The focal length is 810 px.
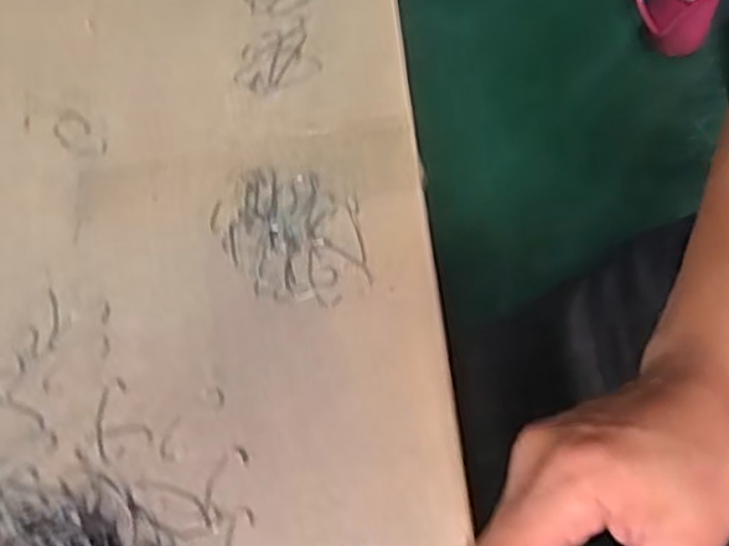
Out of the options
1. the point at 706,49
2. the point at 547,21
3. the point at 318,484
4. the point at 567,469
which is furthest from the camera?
the point at 547,21

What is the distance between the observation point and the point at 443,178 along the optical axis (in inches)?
50.24

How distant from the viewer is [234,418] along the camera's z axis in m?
0.40

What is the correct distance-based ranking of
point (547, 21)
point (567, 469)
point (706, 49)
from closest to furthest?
1. point (567, 469)
2. point (706, 49)
3. point (547, 21)

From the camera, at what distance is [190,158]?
0.46 metres

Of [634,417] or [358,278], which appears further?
[358,278]

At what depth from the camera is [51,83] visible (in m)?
0.49

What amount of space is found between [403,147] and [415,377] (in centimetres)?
12.8

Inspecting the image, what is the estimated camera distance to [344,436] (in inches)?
15.42

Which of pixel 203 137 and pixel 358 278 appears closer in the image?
pixel 358 278

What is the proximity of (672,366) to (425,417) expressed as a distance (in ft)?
0.48

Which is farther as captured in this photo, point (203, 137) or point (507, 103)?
point (507, 103)

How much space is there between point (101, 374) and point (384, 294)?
14.3 cm

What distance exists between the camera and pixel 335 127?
0.45 m

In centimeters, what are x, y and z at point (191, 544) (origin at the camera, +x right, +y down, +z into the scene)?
(-7.6, 12.2, 38.2)

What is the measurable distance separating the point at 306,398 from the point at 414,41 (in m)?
1.15

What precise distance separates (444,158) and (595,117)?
0.27 meters

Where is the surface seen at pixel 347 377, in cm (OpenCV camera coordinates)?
(-0.7, 5.1, 40.1)

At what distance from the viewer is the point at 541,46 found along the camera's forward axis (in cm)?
141.0

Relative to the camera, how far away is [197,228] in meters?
0.44

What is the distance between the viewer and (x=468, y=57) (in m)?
1.43

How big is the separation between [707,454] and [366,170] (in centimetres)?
25.0

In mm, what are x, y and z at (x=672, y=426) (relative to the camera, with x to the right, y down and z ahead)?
(96, 48, 243)
